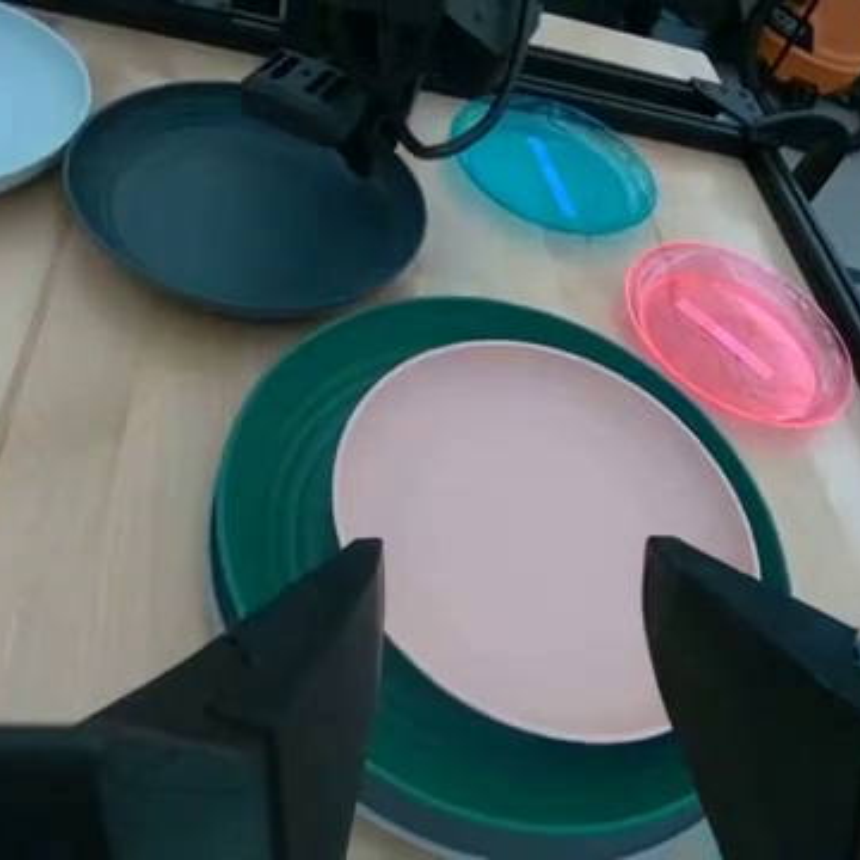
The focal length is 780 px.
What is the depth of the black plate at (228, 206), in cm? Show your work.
Real span ≈ 18.9 cm
Edges: (77, 134), (396, 274)
Span in pixels = √((396 - 77)² + (274 - 134)²) = 348 px
Distance = focal length · real span / span in pixels = 780 · 18.9 / 348 = 42.4 cm
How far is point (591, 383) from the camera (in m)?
0.393
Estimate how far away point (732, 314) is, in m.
0.517
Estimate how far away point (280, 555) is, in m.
0.303
